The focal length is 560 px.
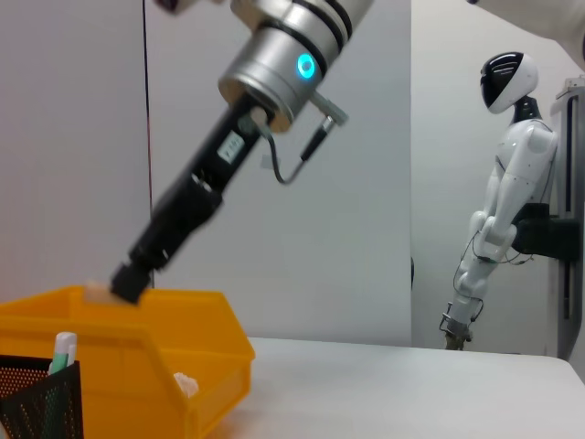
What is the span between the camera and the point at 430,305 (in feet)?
8.288

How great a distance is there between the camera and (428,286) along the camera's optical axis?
2.517m

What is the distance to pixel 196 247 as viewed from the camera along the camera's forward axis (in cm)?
87.8

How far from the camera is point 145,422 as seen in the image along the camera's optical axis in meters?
0.446

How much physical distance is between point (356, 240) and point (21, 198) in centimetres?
51.4

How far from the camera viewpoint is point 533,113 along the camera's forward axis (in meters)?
1.924

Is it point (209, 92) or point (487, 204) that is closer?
point (209, 92)

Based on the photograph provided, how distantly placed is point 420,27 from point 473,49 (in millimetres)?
241

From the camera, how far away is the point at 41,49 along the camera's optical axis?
835 mm

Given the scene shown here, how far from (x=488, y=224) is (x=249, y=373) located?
146.5 cm

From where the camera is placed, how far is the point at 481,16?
240.4 cm

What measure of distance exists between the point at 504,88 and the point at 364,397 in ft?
5.319

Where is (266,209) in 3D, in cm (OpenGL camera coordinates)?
(-3.0, 1.8, -84.4)

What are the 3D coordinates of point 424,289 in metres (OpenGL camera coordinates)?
(0.622, -0.305, -2.518)

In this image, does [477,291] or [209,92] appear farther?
[477,291]

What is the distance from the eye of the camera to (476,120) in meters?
2.422

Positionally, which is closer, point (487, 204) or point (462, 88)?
point (487, 204)

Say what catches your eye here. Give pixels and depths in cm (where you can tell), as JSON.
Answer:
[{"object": "black mesh pen holder", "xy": [37, 402]}, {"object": "green-and-white glue stick", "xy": [61, 352], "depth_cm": 37.5}, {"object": "yellow trash can", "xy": [138, 358], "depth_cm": 43.9}]
